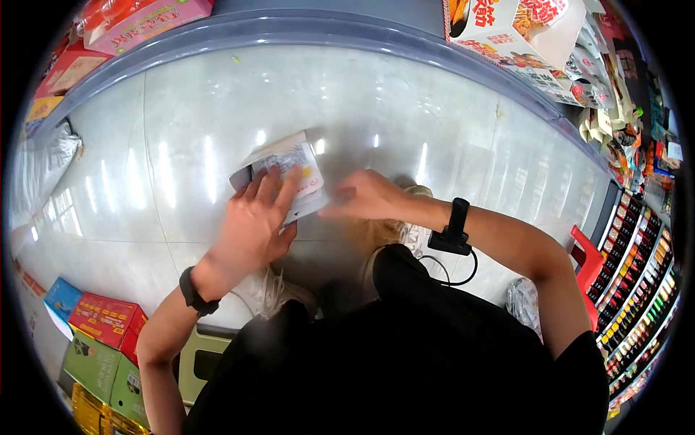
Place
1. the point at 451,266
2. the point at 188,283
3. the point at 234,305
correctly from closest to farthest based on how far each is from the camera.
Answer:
the point at 188,283 < the point at 234,305 < the point at 451,266

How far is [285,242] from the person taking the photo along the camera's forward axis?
287 mm

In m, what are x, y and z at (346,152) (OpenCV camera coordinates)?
(-0.007, -0.121, 0.399)

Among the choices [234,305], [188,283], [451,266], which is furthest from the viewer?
[451,266]

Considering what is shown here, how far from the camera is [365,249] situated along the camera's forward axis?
33.6cm

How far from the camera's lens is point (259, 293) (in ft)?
1.344

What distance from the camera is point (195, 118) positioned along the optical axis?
1.000 feet

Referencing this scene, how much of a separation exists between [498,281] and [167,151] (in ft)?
3.881

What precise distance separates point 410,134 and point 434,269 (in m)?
0.398

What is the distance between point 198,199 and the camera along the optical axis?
0.373 m

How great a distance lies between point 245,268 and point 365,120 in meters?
0.317

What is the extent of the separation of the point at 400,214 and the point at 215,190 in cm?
34.3

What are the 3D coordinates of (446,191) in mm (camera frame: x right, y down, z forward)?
(227, -63, 488)

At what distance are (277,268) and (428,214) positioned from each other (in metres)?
0.368

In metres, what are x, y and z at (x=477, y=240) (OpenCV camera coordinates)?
(0.164, 0.028, 0.254)

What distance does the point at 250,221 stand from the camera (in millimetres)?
237

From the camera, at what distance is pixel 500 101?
1.361 feet

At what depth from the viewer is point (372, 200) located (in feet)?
0.996

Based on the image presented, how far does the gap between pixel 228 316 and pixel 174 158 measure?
459 millimetres

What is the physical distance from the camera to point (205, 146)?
334 millimetres

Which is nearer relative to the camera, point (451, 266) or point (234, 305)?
point (234, 305)

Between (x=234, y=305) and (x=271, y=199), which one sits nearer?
(x=271, y=199)
